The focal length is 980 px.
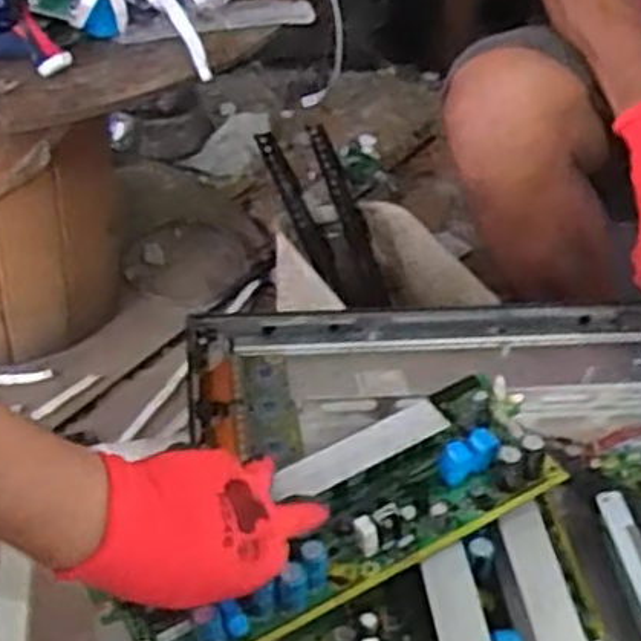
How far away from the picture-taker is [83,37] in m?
0.875

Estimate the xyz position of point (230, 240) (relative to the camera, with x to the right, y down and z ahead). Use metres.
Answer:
(-0.133, -0.117, 1.431)

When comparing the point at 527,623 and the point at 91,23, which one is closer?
the point at 527,623

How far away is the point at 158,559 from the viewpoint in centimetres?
49.9

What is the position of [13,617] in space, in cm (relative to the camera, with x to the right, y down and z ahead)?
(-20.4, 19.7, 64.2)

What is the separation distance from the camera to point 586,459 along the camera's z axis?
0.725 m

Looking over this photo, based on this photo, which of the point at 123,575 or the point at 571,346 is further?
the point at 571,346

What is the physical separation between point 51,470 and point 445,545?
0.903 ft

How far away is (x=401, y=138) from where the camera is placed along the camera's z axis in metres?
1.718

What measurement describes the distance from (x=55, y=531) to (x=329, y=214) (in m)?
0.879

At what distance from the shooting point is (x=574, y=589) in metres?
0.653

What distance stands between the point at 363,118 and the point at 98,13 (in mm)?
927

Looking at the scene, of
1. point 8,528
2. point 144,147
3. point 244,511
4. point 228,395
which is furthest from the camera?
point 144,147

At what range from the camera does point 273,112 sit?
173.5 centimetres

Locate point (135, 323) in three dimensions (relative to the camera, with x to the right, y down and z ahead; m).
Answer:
(-0.244, 0.004, 1.281)

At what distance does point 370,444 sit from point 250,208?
0.908 m

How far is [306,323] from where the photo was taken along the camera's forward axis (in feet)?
2.752

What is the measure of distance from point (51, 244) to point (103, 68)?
331 millimetres

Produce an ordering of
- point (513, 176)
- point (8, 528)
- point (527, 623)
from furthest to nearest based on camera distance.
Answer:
point (513, 176), point (527, 623), point (8, 528)

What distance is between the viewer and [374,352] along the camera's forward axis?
846 mm

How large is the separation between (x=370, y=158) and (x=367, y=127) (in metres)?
0.119

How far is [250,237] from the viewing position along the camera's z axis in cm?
144.5

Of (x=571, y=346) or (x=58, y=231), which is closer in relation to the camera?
(x=571, y=346)
